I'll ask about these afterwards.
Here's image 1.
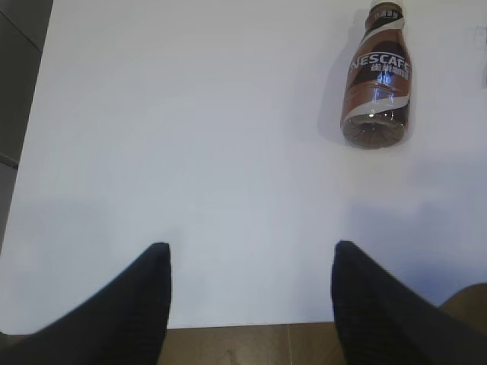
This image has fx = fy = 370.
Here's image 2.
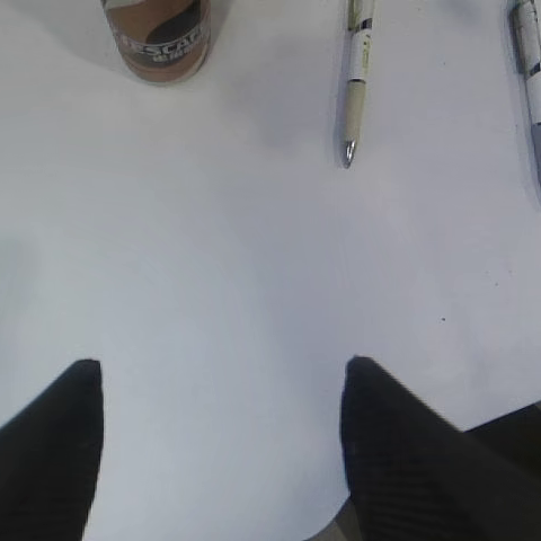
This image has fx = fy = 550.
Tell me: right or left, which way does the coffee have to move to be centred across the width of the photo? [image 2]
Right
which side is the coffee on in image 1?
Right
